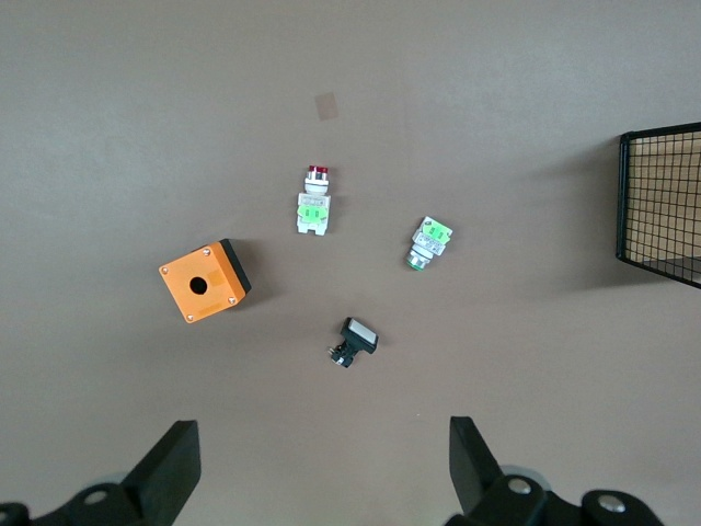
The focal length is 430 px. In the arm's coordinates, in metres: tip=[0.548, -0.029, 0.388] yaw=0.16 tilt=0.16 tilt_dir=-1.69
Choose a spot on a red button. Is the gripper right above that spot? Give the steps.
Red button: at (314, 203)
Going straight down, the gripper lands at: (359, 243)
Gap right in the image ≈ -0.052 m
Gap up in the image ≈ 0.054 m
Image right, in the arm's axes = (cos(yaw), sin(yaw)) = (cos(0.16), sin(0.16)) = (0.987, 0.159)
Image up, in the arm's axes = (-sin(yaw), cos(yaw)) = (-0.159, 0.987)
Move = gap right × image right + gap up × image up = -0.052 × (0.987, 0.159) + 0.054 × (-0.159, 0.987) = (-0.060, 0.045) m
Target = tip + move = (0.548, -0.029) + (-0.060, 0.045) = (0.488, 0.016) m
Distance to move = √((-0.060)² + 0.045²) = 0.075 m
Lined up (within 0.02 m)? 0.075 ≥ 0.02, so no
